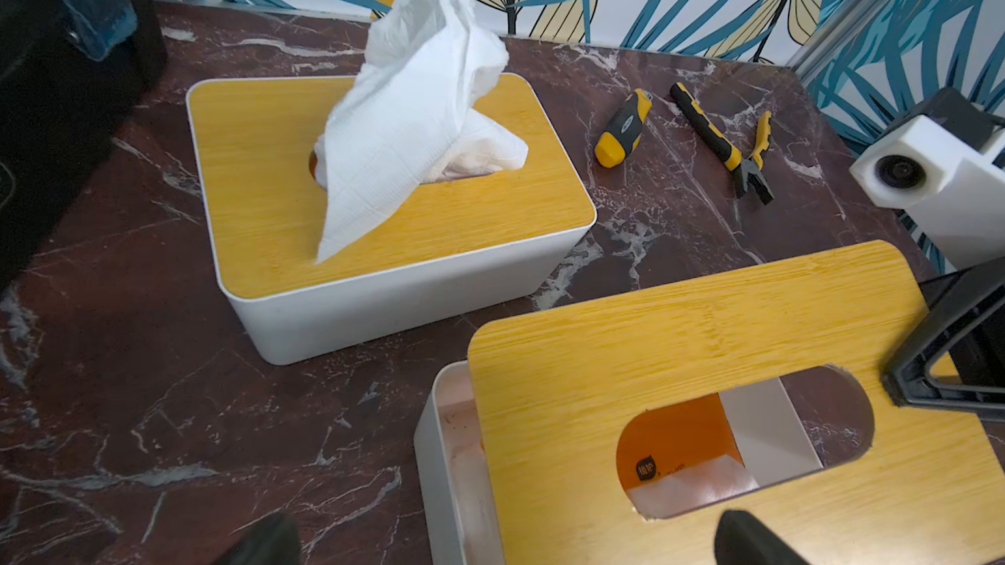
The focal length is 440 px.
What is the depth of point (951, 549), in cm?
17.0
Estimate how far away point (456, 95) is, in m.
0.183
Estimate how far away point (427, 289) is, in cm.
25.7
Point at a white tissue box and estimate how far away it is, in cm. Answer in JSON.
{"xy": [474, 241], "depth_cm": 24.4}
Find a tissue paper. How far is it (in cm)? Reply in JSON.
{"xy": [405, 135], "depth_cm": 17.8}
